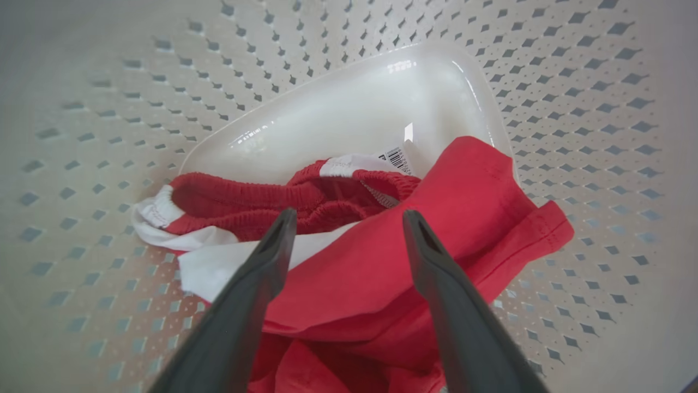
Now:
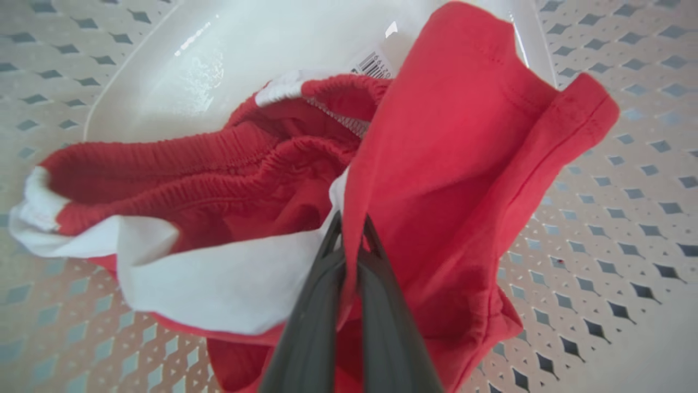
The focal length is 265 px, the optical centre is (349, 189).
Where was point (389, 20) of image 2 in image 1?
[409, 120]
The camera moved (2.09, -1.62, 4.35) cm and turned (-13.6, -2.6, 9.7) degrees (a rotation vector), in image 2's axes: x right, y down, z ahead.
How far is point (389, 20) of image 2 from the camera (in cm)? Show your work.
In image 1: (409, 120)
Lens distortion: small
With the camera's turn undone = (409, 120) rotated by (13.6, 2.6, -9.7) degrees = (409, 34)
Disparity in x = 409 - 389 = 20 px
Pixels from centre = 409 - 349 = 60 px
Depth = (focal length × move right - pixels from centre × move ahead) / disparity = (265 × 2.09 - 60 × 4.35) / 20 = (553.85 - 261) / 20 = 292.85 / 20 = 14.6 cm
